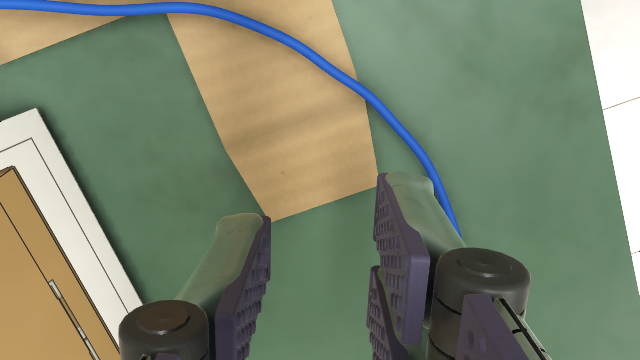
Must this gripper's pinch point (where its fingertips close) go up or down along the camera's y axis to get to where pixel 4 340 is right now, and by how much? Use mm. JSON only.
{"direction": "down", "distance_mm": 29}

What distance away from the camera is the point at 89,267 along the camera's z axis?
208 millimetres

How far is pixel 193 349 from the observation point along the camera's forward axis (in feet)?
0.296

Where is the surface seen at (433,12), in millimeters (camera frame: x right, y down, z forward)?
(41, -60, 195)

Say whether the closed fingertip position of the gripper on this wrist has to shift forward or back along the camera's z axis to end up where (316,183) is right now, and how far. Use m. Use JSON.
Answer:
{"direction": "forward", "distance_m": 0.085}

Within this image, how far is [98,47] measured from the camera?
19.7 cm

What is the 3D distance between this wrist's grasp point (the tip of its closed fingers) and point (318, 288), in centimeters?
10.4

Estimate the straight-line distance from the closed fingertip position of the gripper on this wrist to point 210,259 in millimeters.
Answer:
27

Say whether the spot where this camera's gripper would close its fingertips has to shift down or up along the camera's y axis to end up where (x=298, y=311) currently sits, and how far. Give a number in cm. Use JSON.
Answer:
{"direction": "down", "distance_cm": 3.2}

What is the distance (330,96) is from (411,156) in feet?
0.130

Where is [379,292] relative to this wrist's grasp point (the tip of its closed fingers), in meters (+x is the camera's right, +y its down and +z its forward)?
(0.014, 0.003, 0.005)

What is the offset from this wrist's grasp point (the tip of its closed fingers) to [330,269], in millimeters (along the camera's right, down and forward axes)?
(4, 13, 99)

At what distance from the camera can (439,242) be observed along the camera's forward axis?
9.9 centimetres

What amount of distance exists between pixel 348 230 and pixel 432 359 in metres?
0.130

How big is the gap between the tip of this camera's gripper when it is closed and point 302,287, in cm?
10.4

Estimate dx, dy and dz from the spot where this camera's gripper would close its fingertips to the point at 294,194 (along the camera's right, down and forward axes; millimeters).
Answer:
(-10, -18, 87)

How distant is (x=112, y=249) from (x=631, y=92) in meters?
1.049

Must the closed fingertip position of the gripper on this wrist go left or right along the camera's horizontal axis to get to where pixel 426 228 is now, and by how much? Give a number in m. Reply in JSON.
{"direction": "right", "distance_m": 0.020}

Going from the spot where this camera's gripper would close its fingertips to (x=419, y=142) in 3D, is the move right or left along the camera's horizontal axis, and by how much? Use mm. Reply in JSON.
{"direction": "right", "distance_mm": 38}

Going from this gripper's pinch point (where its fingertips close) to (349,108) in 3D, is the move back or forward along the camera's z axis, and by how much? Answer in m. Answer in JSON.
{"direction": "forward", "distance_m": 0.076}
